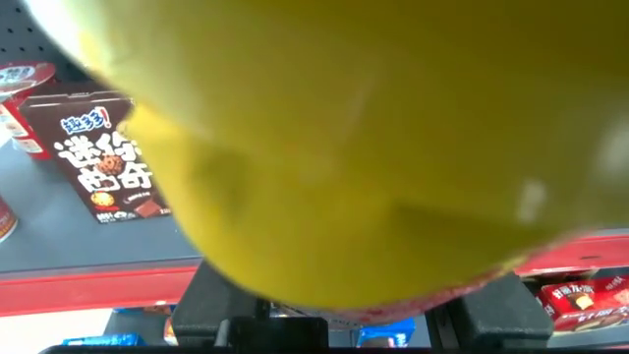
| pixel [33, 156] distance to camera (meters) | 0.43 |
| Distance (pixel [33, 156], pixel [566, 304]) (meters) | 0.91 |
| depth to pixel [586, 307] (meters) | 0.60 |
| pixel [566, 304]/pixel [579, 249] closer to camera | pixel [579, 249] |
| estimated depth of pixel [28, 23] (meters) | 0.42 |
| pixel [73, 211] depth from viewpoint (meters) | 0.37 |
